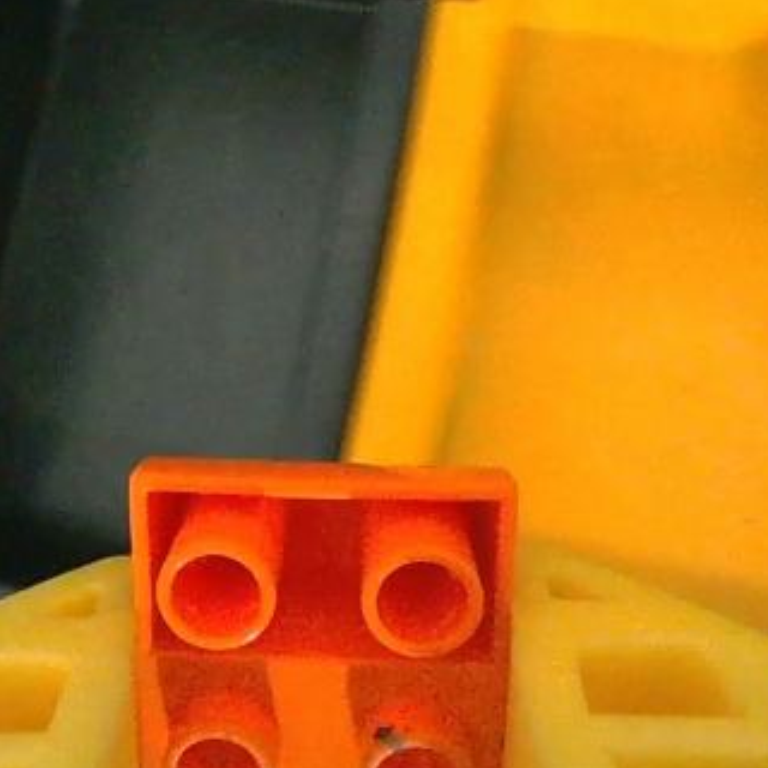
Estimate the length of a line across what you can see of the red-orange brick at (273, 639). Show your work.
Actual size: about 2.9 cm
Endpoints: (135, 639), (510, 639)
Size in pixels = 510 - 135 = 375 px
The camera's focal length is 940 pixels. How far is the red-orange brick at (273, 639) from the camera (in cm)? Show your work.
Depth = focal length * actual size / size in pixels = 940 * 2.9 / 375 = 7.3 cm
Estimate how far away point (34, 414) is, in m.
0.239
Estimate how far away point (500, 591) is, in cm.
7.2
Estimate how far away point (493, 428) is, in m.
0.214
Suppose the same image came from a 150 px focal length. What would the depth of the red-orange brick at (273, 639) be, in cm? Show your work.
Depth = focal length * actual size / size in pixels = 150 * 2.9 / 375 = 1.2 cm
